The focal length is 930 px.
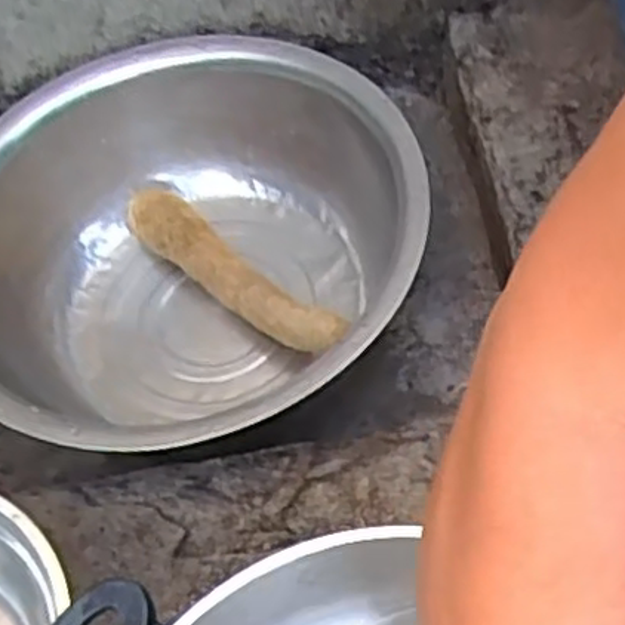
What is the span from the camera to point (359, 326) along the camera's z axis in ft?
2.291

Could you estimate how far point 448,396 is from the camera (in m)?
0.840

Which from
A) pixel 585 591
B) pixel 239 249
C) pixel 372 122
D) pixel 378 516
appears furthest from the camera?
pixel 239 249

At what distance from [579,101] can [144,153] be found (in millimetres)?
431

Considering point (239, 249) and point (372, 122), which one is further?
point (239, 249)

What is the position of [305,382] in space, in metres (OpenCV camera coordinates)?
(-0.004, 0.051, 0.676)

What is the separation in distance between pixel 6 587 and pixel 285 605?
10.10 inches

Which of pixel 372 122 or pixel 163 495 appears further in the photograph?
pixel 372 122

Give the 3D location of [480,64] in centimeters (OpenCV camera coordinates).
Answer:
(16.4, -24.1, 90.5)

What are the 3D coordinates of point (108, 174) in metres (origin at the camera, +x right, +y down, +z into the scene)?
(-0.202, -0.138, 0.961)

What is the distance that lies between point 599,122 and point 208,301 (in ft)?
1.355

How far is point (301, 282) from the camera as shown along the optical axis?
2.981 feet

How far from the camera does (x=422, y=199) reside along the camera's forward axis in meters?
0.746

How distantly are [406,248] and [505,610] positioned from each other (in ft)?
1.586

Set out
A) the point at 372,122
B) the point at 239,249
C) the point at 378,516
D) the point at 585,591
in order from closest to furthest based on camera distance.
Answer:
the point at 585,591 < the point at 378,516 < the point at 372,122 < the point at 239,249

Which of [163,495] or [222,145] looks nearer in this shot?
[163,495]

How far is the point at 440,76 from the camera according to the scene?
1.005 metres

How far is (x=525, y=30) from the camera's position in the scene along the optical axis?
93.0 cm

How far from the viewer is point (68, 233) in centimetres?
93.6

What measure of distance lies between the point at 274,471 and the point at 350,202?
30.6 cm

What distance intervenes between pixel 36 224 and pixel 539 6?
54.3 cm

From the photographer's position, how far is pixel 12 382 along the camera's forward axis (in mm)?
778

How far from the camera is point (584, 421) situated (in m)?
0.242
